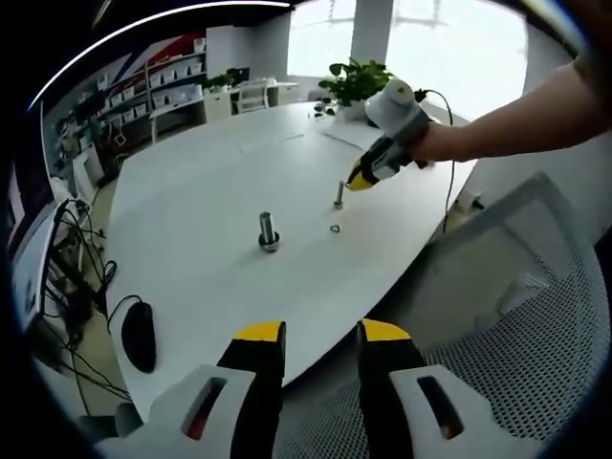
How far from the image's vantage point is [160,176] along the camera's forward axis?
0.496 meters

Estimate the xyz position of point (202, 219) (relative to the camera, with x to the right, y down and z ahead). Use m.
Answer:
(-0.239, -0.027, 0.370)

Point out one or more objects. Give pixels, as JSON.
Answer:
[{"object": "grey mesh-fabric chair", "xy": [535, 316]}]

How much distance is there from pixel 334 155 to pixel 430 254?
1.367 ft

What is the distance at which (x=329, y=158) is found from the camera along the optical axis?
58.2cm

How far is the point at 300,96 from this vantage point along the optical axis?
127.74 inches

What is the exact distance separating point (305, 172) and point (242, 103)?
274.6 centimetres

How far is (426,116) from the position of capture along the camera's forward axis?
212 millimetres

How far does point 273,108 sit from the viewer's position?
1101mm

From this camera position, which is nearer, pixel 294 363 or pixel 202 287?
pixel 294 363

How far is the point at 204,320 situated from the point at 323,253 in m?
0.216

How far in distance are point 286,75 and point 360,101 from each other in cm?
360.2

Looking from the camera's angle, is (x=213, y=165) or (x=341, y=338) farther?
(x=213, y=165)

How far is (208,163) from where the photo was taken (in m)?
0.544

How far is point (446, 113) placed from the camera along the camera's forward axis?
182.5 cm

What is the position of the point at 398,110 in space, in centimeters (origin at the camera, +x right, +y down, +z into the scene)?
(10.0, -15.3, 20.6)

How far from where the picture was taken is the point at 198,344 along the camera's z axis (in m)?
0.207

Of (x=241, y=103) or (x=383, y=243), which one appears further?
(x=241, y=103)
